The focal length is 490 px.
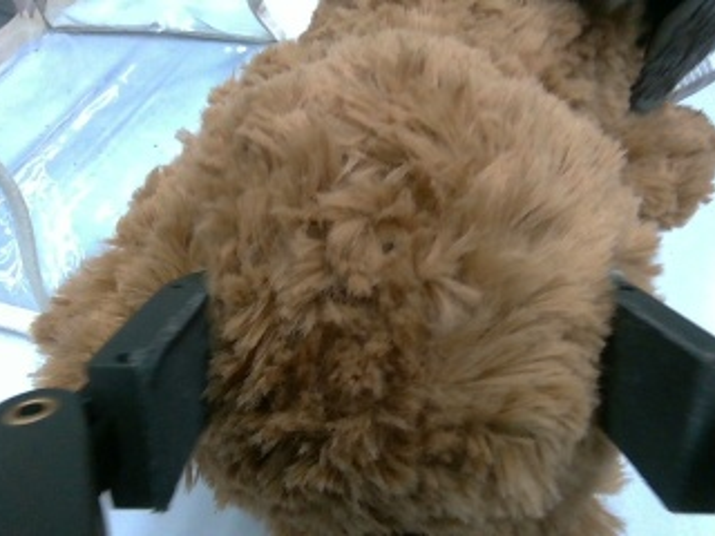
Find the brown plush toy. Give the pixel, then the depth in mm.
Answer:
(403, 278), 79 mm

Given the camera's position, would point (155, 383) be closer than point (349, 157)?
Yes

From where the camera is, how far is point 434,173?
0.083m

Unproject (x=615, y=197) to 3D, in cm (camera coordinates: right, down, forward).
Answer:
(5.0, -1.4, 9.4)

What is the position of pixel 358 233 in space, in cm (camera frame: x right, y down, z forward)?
(0.0, -0.6, 8.0)

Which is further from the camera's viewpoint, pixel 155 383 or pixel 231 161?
pixel 231 161

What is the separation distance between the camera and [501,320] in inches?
3.15

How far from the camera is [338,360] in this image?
79mm

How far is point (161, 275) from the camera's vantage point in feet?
0.314

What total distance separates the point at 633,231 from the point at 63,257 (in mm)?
250

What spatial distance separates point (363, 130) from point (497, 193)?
0.026 meters

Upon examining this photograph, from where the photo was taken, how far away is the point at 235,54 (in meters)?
0.332

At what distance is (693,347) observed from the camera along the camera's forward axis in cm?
6.9

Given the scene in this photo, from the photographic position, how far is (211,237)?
8.9cm

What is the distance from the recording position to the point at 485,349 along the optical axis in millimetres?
79

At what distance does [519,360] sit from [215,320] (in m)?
0.052

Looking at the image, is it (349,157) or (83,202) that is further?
(83,202)

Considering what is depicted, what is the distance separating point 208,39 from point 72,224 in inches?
6.89
